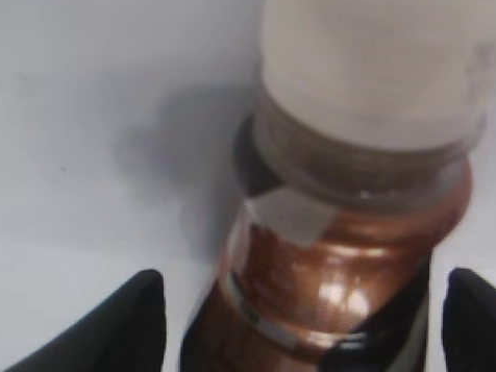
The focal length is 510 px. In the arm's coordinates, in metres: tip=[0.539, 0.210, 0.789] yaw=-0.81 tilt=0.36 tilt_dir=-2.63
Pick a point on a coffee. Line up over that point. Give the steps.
Coffee: pixel (326, 293)
Spot straight below the gripper: (310, 242)
Offset right in the image ≈ 0.005 m
Offset up in the image ≈ 0.037 m (as if seen from straight overhead; perspective puts the point's pixel below the landing spot)
Image right, in the arm's axes = (cos(yaw), sin(yaw)) = (cos(-0.81), sin(-0.81)) = (0.689, -0.724)
Image up, in the arm's axes = (-sin(yaw), cos(yaw)) = (0.724, 0.689)
Move = offset right * image right + offset up * image up = 0.005 * (0.689, -0.724) + 0.037 * (0.724, 0.689) = (0.030, 0.022) m
Goal = tip + move = (0.539, 0.210) + (0.030, 0.022) = (0.569, 0.232) m
Length of the move = sqrt(0.030^2 + 0.022^2) = 0.037 m
Lined up already (within 0.02 m)? 0.037 >= 0.02, so no
